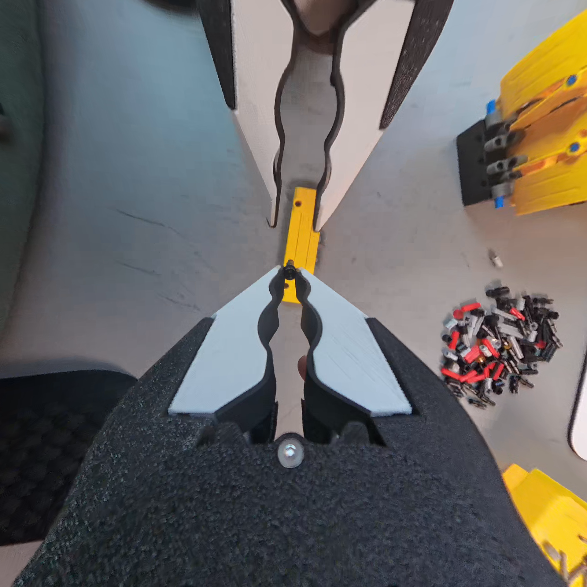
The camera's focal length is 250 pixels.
Of pixel <188, 156> and pixel <267, 292>, the more remote from the camera is pixel <188, 156>.
In camera coordinates, pixel <362, 63> has a depth of 10.2cm.
Measured from the camera, pixel <12, 8> is 13.9cm away.
In the depth comparison of pixel <256, 514> and pixel <337, 192>, the closer one is pixel <256, 514>.
The direct distance between pixel <12, 8> and pixel <256, 514> works out to 26.9cm.
From the viewpoint of this photo, pixel <298, 330> is 20.7cm away.
